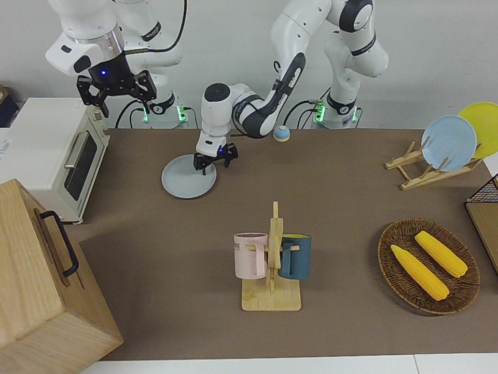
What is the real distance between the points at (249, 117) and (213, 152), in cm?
15.1
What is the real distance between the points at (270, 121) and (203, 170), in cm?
32.5
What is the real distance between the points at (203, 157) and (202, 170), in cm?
6.6
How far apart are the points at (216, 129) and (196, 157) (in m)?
0.160
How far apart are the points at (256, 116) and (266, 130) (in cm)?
5.4
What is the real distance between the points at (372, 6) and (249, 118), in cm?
44.0
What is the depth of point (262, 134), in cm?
91.2
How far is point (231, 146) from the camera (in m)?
1.074
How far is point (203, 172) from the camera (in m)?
1.105
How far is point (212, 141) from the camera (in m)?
0.941
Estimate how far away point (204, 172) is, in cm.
110.0
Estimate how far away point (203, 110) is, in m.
0.880
